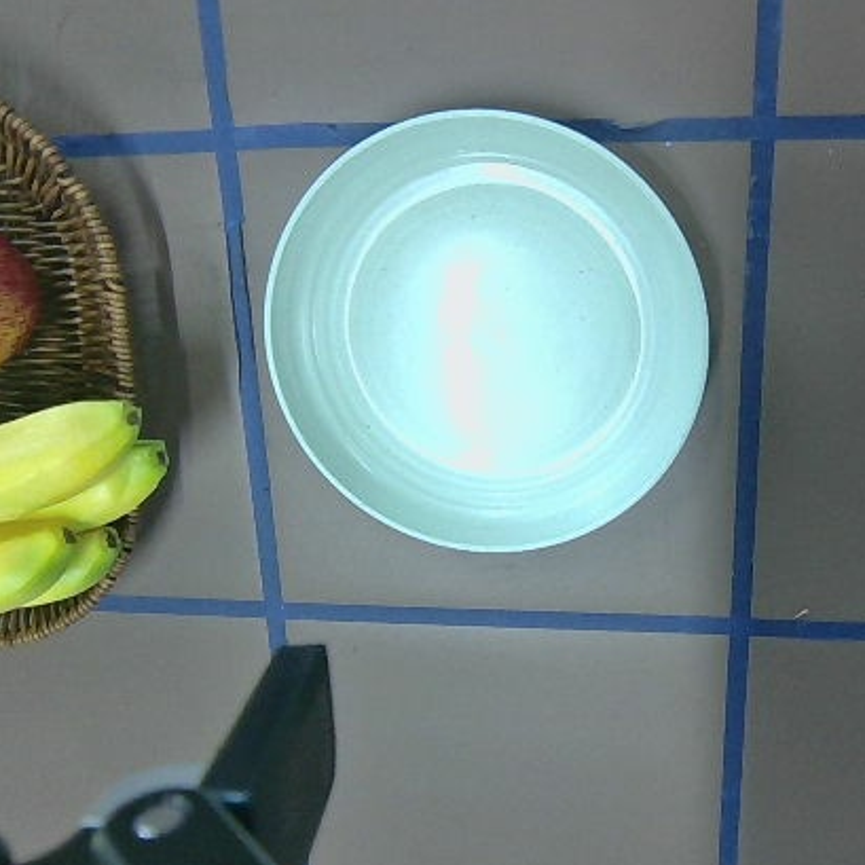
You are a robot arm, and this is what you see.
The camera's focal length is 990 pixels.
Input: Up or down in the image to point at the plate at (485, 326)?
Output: up
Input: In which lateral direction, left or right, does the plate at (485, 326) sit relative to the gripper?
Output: left
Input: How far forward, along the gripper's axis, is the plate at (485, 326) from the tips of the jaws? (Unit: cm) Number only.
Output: 30.2
